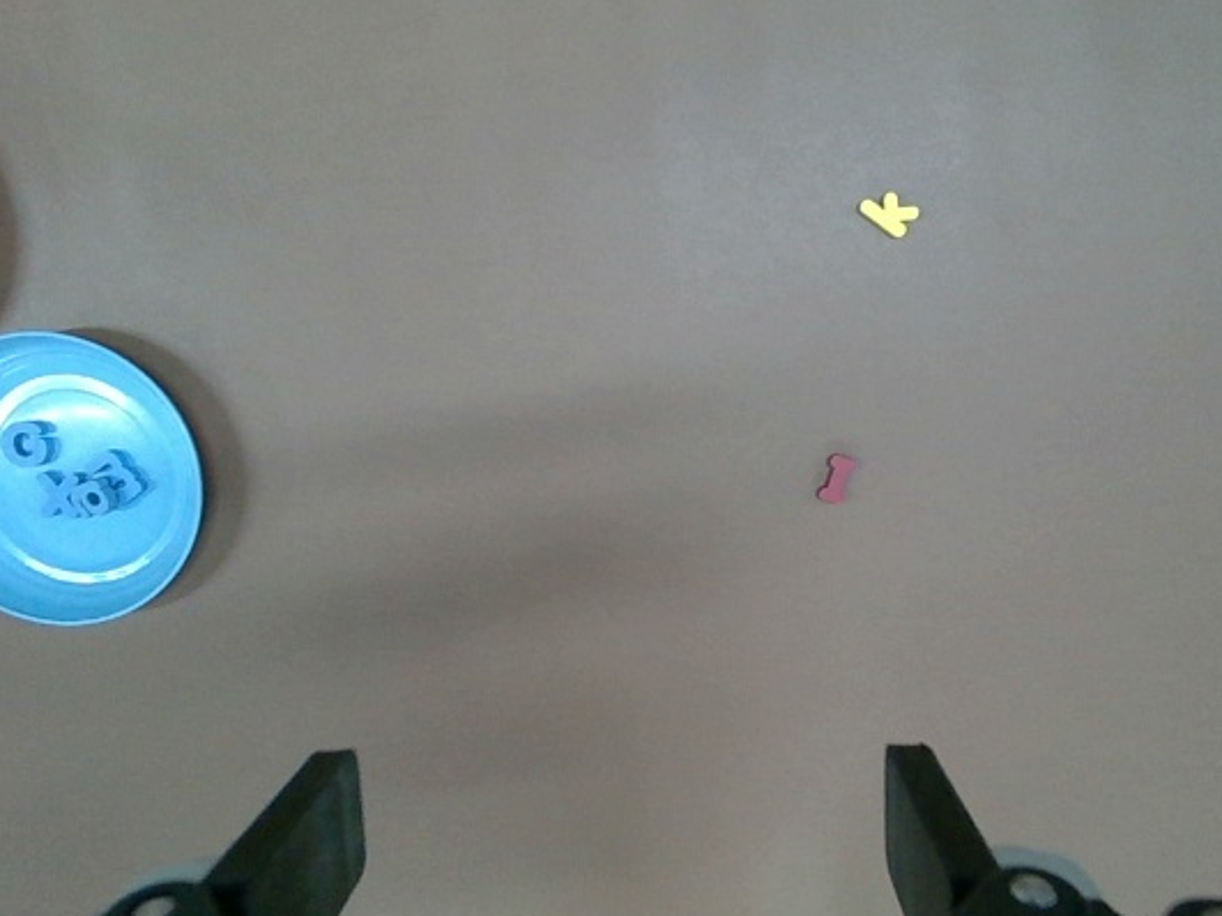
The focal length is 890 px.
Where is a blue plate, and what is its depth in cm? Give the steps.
Position in the image: (72, 477)
Edge pixels: (72, 337), (72, 622)
Span in pixels = 622 - 337 = 285 px
Actual span ≈ 19.6 cm
Depth = focal length · actual span / span in pixels = 890 · 19.6 / 285 = 61.2 cm
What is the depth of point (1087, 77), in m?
0.556
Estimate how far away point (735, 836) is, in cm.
64.7
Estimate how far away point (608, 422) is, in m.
0.596
